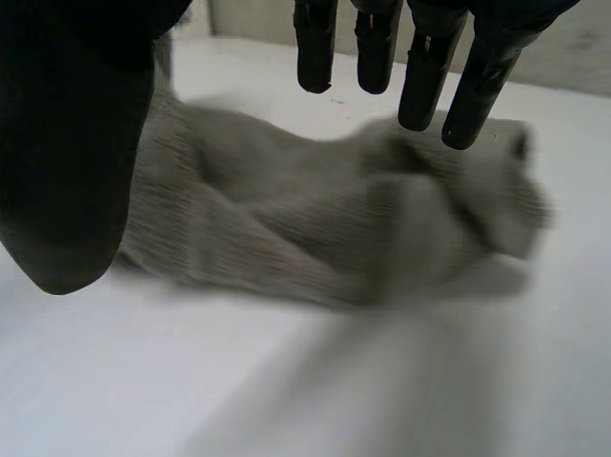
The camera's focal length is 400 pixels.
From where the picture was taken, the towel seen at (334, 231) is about 9 inches away.
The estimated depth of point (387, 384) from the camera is 7 inches.
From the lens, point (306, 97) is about 22 inches away.
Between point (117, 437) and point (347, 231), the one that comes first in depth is point (117, 437).
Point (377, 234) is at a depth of 9 inches.
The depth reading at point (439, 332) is 8 inches.
